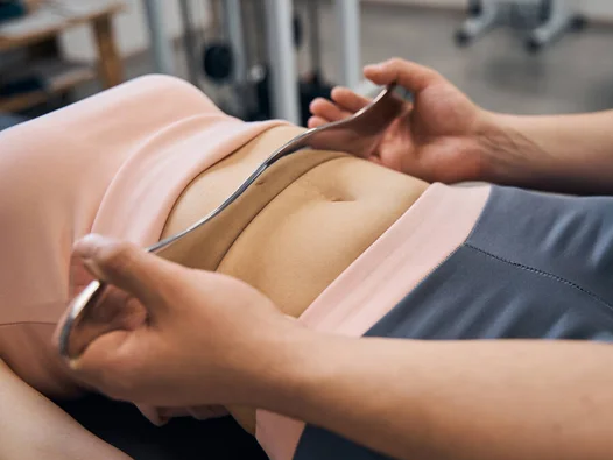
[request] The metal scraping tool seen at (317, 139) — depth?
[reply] approximately 75.5 cm
